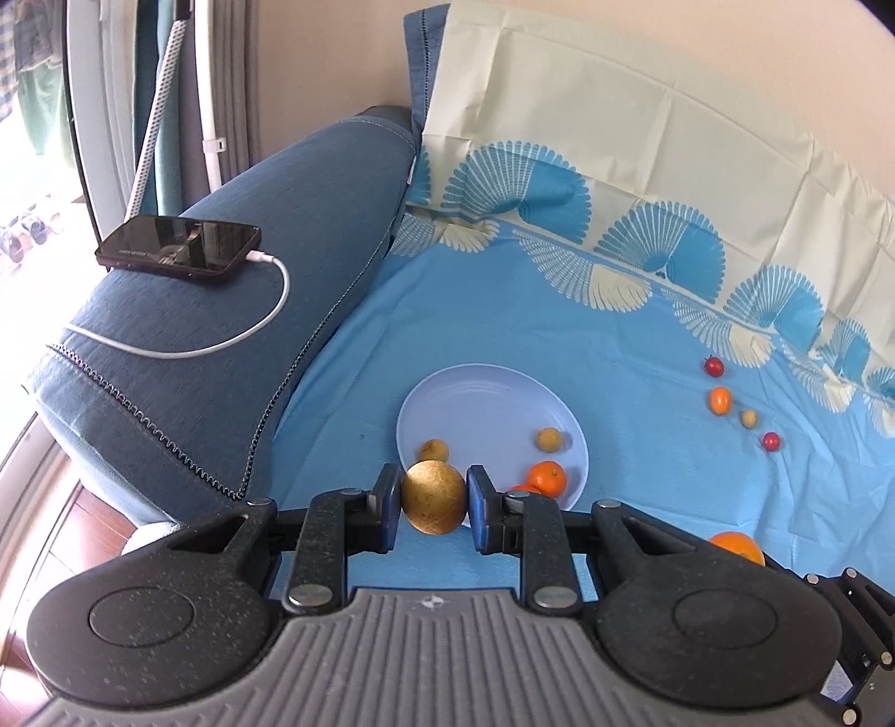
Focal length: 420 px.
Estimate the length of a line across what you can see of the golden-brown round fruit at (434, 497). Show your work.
Real span ≈ 2.5 cm
Edges: (434, 459), (434, 535)
Span in pixels = 535 − 459 = 76 px
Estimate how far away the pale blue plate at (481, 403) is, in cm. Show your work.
Real span ≈ 19.8 cm
Edges: (402, 403), (588, 452)
Span in pixels = √((588 − 402)² + (452 − 403)²) = 192 px
Depth = focal length × real span ÷ span in pixels = 420 × 19.8 ÷ 192 = 43.3 cm
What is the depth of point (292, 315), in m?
0.378
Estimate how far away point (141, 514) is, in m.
0.255
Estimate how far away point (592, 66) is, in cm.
50.0
